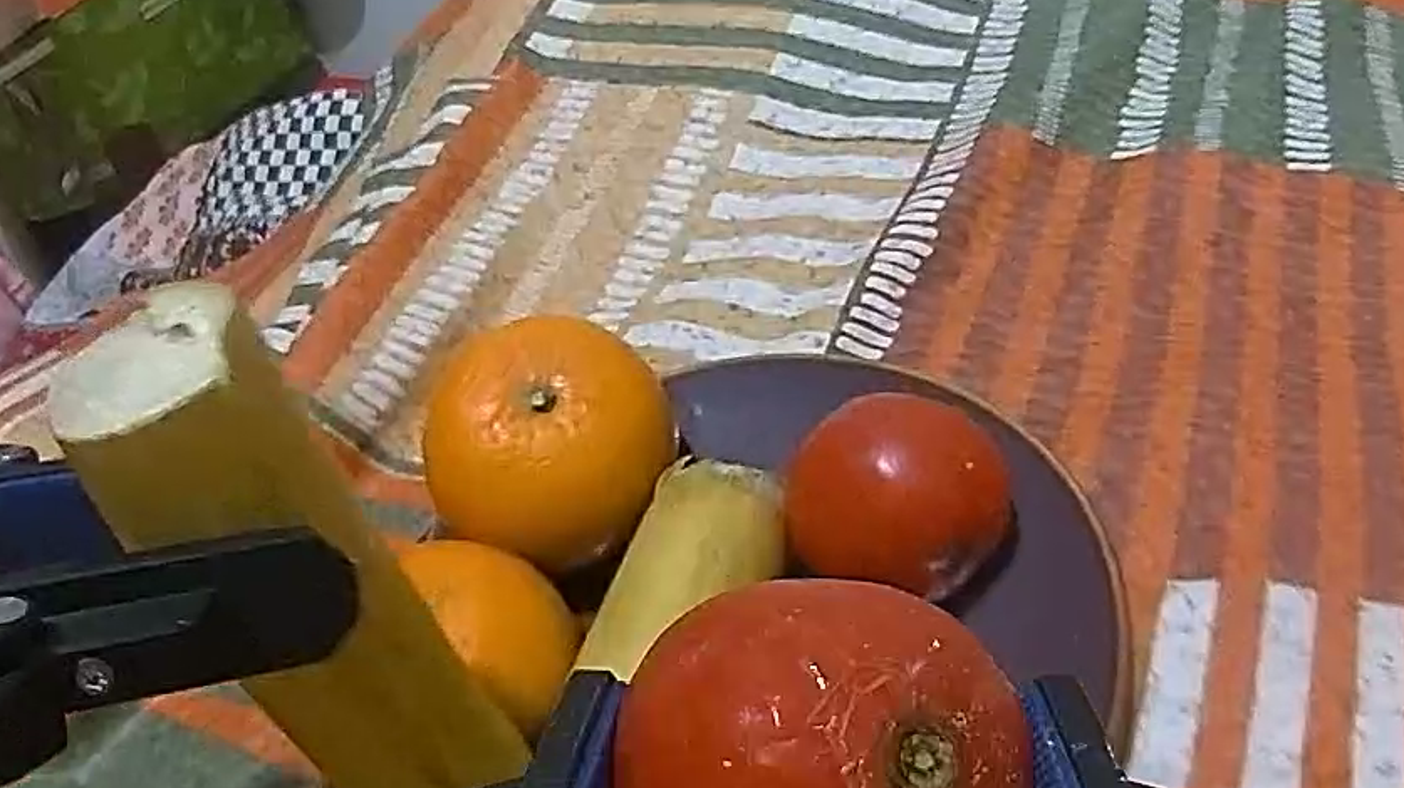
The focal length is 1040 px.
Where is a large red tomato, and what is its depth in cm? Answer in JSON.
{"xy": [822, 785], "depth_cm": 9.2}
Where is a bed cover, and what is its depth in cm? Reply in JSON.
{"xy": [1267, 279], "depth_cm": 30.6}
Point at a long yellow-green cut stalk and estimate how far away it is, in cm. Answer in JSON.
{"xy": [260, 530], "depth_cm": 12.0}
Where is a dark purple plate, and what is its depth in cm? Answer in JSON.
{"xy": [1057, 513], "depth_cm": 23.7}
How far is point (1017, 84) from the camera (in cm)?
38.7
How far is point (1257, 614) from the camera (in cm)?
22.1
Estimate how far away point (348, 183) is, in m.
0.492
